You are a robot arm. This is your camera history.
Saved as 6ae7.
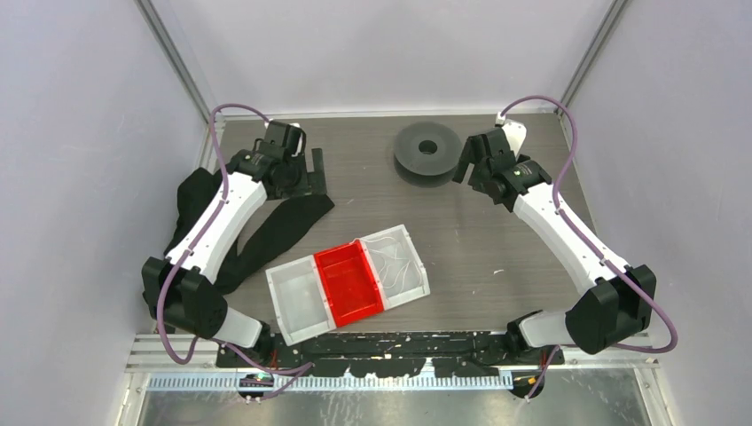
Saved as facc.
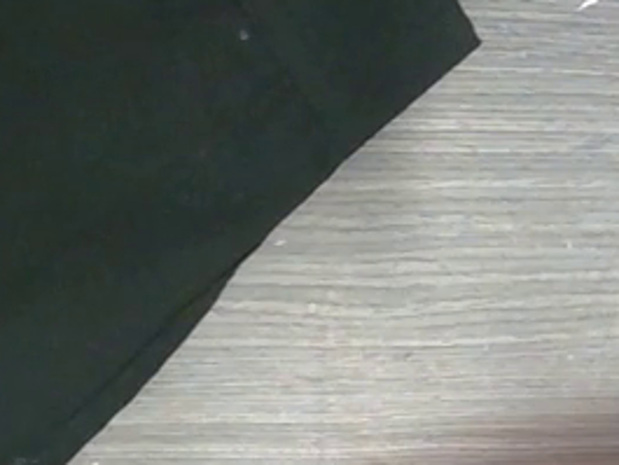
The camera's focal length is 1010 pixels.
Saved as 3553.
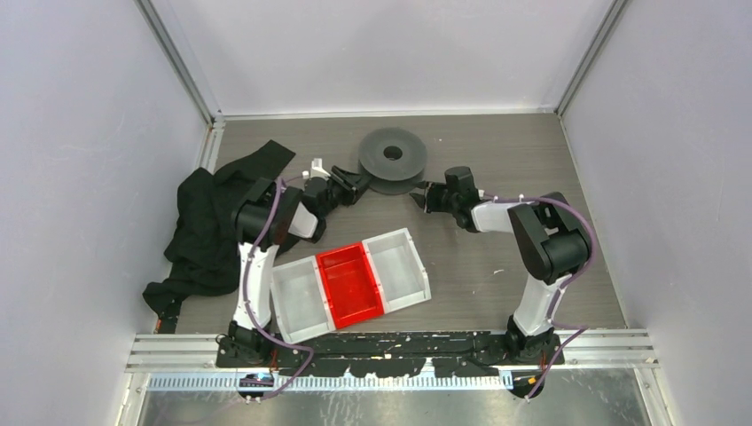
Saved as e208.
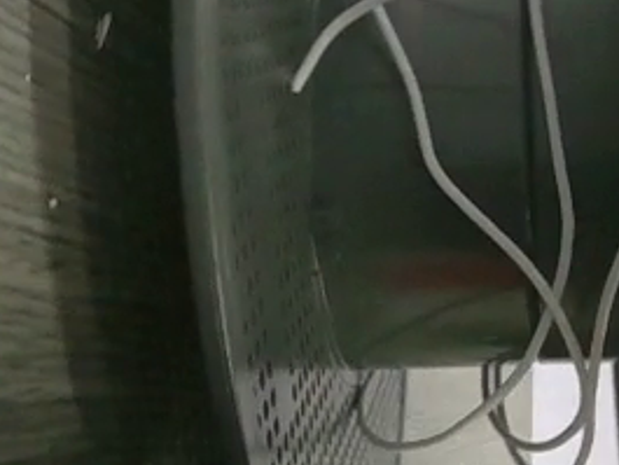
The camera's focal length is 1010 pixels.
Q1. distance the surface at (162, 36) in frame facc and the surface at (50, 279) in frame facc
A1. I'd say 7.8 cm.

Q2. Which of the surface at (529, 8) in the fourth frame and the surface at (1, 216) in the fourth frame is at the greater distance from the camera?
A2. I think the surface at (529, 8) in the fourth frame.

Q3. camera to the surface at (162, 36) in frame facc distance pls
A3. Around 29.4 cm.

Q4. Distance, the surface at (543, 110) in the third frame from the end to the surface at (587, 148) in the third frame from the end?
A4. That's roughly 1.9 cm.

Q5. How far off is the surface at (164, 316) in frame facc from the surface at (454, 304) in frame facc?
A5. About 9.2 cm, straight-line.

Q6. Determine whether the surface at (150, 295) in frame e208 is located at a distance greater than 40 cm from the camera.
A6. No

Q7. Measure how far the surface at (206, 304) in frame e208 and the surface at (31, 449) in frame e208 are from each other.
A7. I'd say 2.9 cm.

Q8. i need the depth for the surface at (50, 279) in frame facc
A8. Maybe 30.6 cm.

